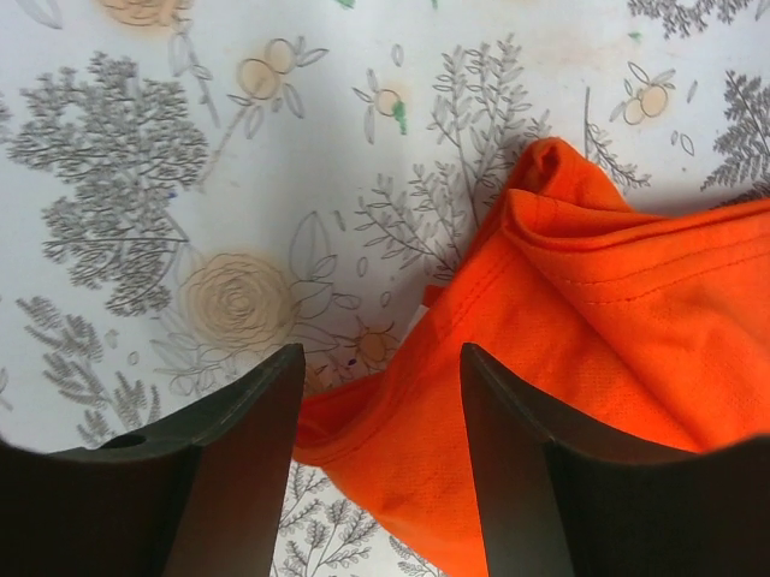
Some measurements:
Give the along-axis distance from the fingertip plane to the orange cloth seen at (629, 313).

5 millimetres

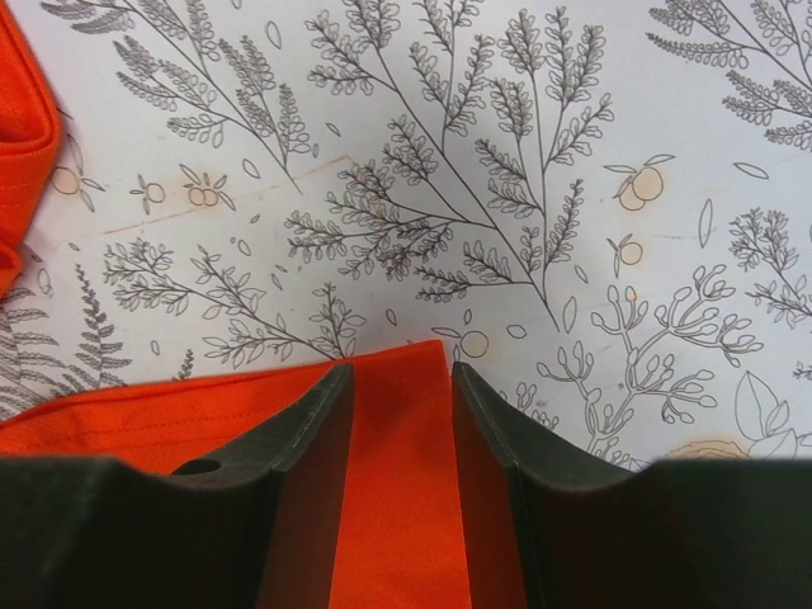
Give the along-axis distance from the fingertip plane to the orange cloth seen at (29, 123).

51 millimetres

